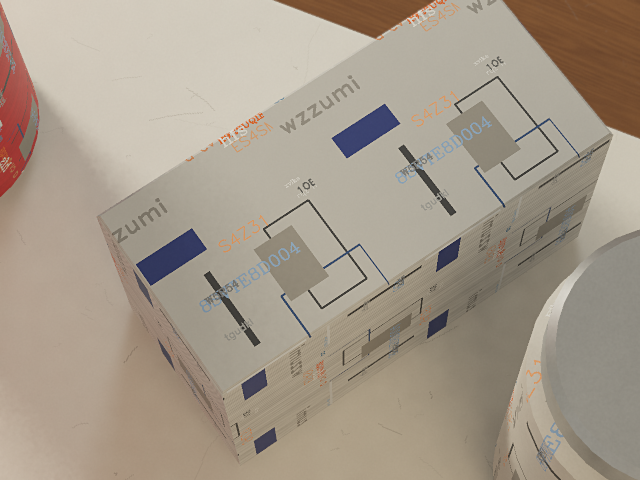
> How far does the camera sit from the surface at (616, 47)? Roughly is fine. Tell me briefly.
The camera sees the surface at (616, 47) at a depth of 137 cm.
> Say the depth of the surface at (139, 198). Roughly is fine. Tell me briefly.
Measured from the camera, the surface at (139, 198) is 45 cm away.
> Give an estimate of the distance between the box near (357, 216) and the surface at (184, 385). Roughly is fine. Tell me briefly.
The box near (357, 216) and the surface at (184, 385) sit about 10 cm from each other.
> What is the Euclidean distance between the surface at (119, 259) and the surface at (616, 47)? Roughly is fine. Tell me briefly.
The surface at (616, 47) lies at a distance from the surface at (119, 259) of about 96 cm.
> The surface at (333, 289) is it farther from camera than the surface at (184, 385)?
Nope.
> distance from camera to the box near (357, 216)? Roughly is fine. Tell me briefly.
The depth of the box near (357, 216) is 45 cm.
